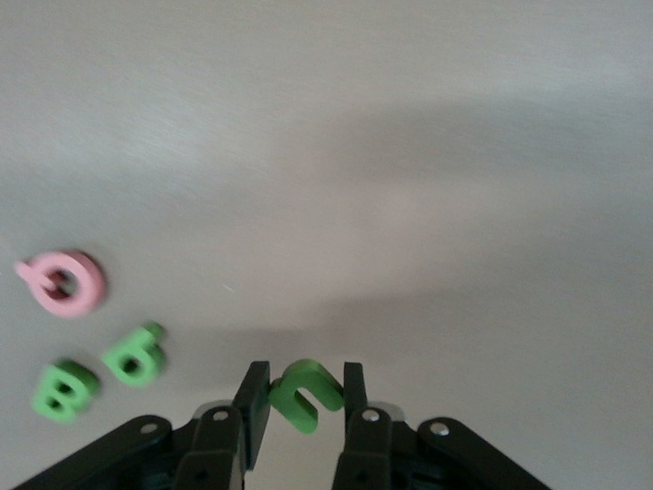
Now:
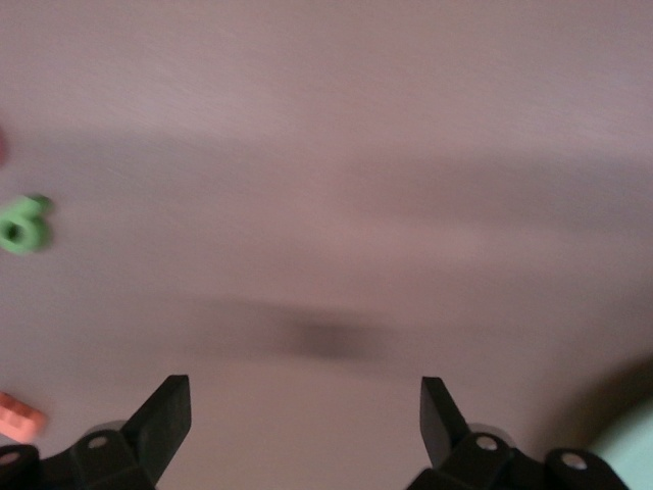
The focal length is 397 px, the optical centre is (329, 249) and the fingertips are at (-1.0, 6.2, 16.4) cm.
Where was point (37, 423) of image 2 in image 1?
out of view
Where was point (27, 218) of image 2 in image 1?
[144, 349]
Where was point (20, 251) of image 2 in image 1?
[140, 382]
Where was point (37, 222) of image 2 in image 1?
[154, 350]
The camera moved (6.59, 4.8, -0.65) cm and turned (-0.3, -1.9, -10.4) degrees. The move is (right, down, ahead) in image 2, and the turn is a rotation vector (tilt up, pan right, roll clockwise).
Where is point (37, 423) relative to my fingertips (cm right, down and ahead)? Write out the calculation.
Match in image 1: out of view, so can't triangulate
Estimated depth ≈ 24.2 cm
Right of the camera ≈ -18.0 cm
Down from the camera ≈ 10.7 cm
Offset = (right, down, depth) − fingertips = (-18.0, 10.7, 24.2) − (-1.0, 6.2, 16.4) = (-17.0, 4.5, 7.8) cm
Between the fingers? no
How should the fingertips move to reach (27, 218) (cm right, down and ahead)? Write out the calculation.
Match in image 1: (144, 349)
Lens distortion: small
Without the rotation = (144, 349) rotated by (0.3, 1.9, 10.4) degrees = (145, 312)
Disparity in x = 145 − 27 = 118 px
Pixels from centre = 145 − 329 = -184 px
Depth = (focal length × move right − pixels from centre × move ahead) / disparity = (397 × 6.59 − (-184) × (-0.65)) / 118 = (2616.23 − 119.6) / 118 = 2496.63 / 118 = 21.2 cm
Right of the camera ≈ -16.4 cm
Down from the camera ≈ -1.6 cm
Offset = (right, down, depth) − fingertips = (-16.4, -1.6, 21.2) − (-1.0, 6.2, 16.4) = (-15.4, -7.8, 4.8) cm
Between the fingers? no
